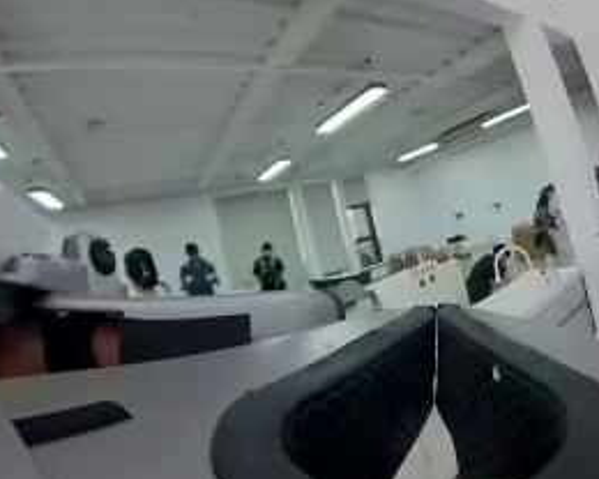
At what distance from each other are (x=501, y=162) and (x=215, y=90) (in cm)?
488.9

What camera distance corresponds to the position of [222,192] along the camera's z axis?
6210 mm

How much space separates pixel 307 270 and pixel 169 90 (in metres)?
4.18

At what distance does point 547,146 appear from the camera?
1.90 m

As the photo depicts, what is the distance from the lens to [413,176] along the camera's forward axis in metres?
6.04

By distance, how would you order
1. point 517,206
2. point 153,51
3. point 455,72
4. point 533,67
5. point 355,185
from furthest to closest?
point 355,185 > point 517,206 > point 455,72 > point 153,51 > point 533,67

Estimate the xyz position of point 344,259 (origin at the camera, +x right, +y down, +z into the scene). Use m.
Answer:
(0.780, 0.361, 6.389)

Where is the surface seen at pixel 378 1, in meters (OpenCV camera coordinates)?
(0.429, -1.547, 1.899)

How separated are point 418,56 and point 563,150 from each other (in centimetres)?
166.6

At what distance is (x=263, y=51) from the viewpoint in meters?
2.42

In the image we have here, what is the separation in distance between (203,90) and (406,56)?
1.85 m

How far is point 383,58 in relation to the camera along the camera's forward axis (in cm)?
276.9

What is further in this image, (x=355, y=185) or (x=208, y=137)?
(x=355, y=185)

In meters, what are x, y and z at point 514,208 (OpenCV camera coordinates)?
(3.679, -0.391, 5.289)

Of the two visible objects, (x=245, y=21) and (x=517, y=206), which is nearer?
(x=245, y=21)

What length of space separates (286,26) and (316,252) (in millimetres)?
4514

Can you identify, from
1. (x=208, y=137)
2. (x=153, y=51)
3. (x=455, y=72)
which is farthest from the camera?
(x=208, y=137)

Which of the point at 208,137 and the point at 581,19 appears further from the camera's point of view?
the point at 208,137

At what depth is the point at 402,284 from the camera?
14.995 ft

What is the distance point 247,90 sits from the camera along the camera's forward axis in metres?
3.01

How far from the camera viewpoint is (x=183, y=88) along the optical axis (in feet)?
9.37

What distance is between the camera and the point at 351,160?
5.84 metres

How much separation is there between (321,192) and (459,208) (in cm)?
252.3
